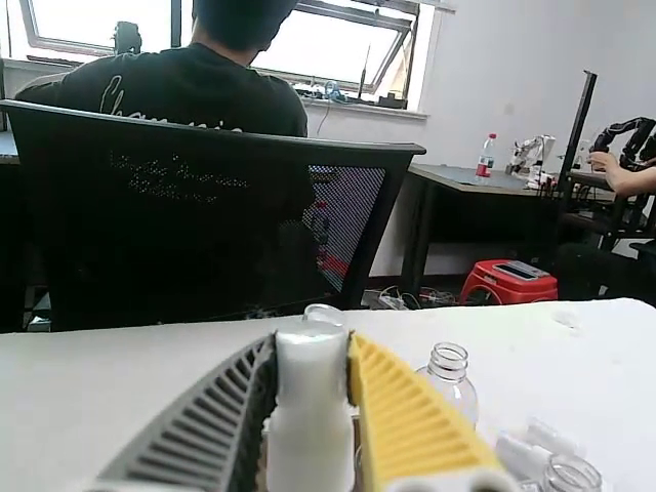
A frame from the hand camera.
Looking at the surface at (x=363, y=153) and the surface at (x=480, y=340), what sits nearer the lens is the surface at (x=480, y=340).
In camera coordinates, the surface at (x=140, y=379) has a depth of 31 centimetres.
From the lens, the surface at (x=360, y=75) is about 213 centimetres away.
